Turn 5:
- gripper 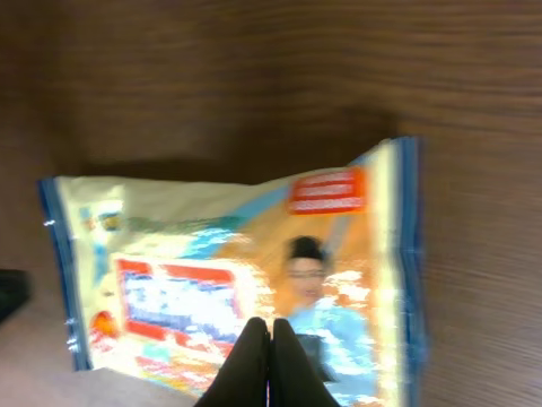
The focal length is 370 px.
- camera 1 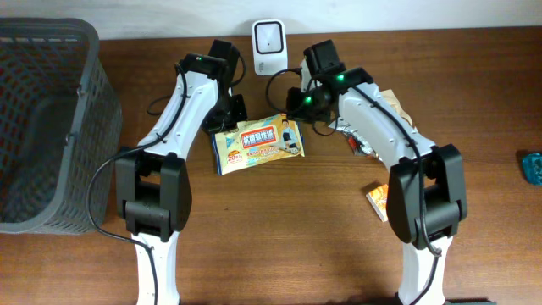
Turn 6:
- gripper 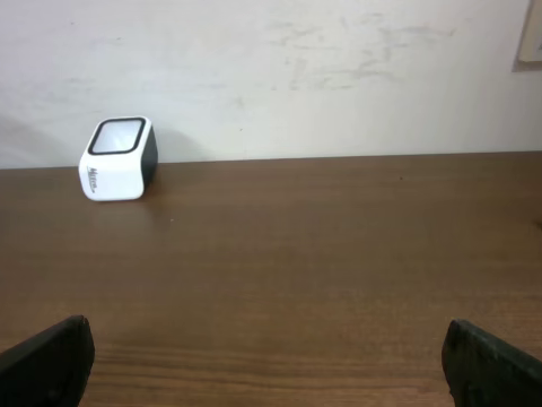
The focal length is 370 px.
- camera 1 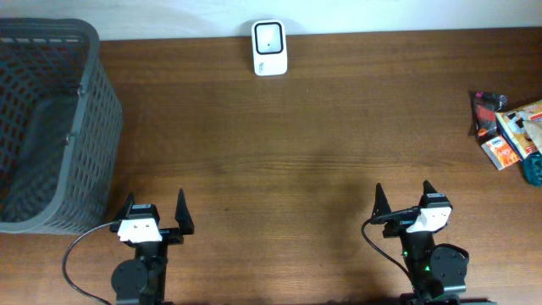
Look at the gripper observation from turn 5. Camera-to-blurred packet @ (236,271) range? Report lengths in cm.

About 16.3 cm

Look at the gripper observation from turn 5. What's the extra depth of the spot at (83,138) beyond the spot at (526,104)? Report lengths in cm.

About 10.4 cm

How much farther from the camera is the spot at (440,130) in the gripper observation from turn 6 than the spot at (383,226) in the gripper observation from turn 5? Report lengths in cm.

46.2 cm

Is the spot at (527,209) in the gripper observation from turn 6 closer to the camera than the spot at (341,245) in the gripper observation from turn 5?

No

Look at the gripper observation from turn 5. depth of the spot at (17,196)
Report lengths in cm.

About 28.4 cm

